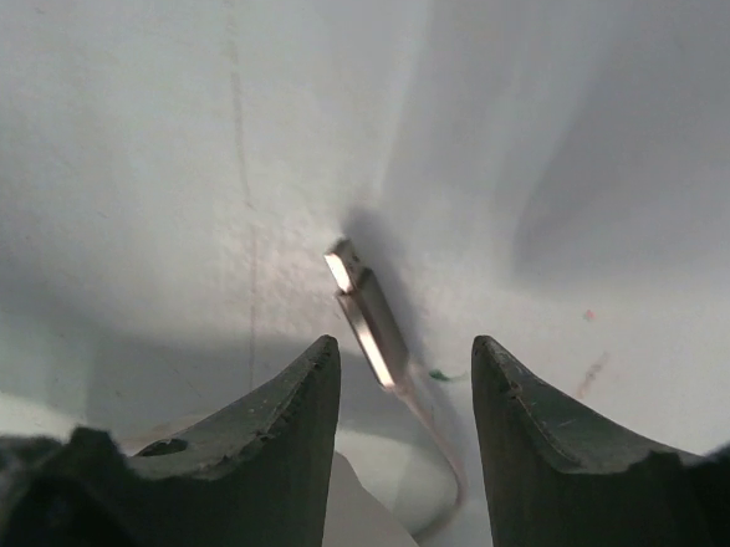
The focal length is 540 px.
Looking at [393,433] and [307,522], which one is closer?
[307,522]

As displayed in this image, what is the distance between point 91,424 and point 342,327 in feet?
0.425

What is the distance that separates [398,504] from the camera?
0.220 m

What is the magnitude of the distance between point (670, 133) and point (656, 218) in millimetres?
23

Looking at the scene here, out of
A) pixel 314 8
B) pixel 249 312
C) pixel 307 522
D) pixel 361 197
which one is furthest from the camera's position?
pixel 249 312

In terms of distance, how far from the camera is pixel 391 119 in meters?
0.142

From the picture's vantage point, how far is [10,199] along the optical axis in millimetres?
183

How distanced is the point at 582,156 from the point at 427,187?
42 millimetres

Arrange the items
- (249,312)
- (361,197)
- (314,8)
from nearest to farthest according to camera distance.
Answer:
(314,8), (361,197), (249,312)

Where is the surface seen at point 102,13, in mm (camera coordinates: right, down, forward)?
(-68, -68, 145)

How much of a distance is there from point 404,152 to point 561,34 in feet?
0.157

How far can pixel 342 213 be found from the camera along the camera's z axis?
0.520ft

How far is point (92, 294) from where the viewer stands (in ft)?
0.644

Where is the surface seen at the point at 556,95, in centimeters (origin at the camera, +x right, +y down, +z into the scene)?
(4.7, -4.4, 12.9)

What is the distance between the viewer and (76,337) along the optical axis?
20.9 cm

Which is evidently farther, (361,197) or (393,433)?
(393,433)

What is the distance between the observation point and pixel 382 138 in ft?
0.475

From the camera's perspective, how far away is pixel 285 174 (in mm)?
156

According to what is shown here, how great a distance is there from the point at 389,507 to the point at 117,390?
0.120 meters

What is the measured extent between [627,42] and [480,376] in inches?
3.36

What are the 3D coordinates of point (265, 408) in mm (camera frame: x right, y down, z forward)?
(-17, 23, 94)

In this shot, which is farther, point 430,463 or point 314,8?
point 430,463

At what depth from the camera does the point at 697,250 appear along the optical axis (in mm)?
140
